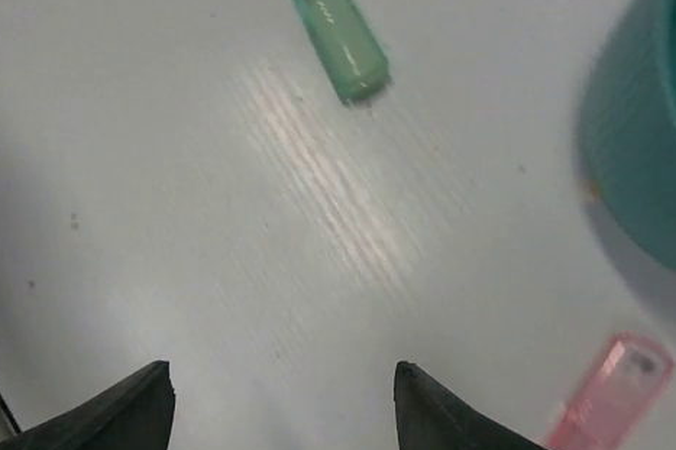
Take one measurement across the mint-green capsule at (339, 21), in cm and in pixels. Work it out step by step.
Actual span ≈ 2.5 cm
Edges: (310, 35), (358, 12)
Span in pixels = sqrt((358 - 310)^2 + (35 - 12)^2) = 53 px
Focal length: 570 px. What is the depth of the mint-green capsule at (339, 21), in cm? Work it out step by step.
Distance = focal length * actual span / span in pixels = 570 * 2.5 / 53 = 26.9 cm
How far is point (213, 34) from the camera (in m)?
0.29
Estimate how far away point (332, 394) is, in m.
0.27
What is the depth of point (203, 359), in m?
0.28
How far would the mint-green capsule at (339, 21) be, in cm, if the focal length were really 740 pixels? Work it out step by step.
Distance = focal length * actual span / span in pixels = 740 * 2.5 / 53 = 34.9 cm
